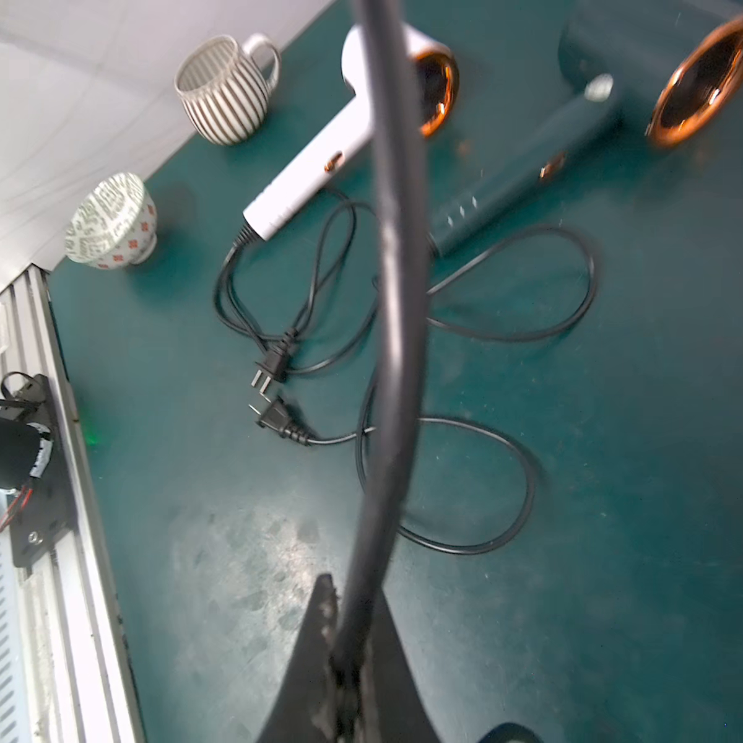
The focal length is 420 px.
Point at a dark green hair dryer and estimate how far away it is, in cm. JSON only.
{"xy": [658, 60], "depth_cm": 27.8}
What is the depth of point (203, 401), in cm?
40.2
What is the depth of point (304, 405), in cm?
35.6
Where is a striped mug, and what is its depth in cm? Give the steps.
Location: (225, 91)
Edge pixels: (200, 46), (263, 118)
Apparent size = √((263 − 200)² + (118 − 46)²) = 96 px
Real size ≈ 11.3 cm
Distance = focal length × real size ÷ apparent size = 420 × 11.3 ÷ 96 = 49.4 cm
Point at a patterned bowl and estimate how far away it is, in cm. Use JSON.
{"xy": [113, 223], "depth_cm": 51.5}
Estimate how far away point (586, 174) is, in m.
0.338
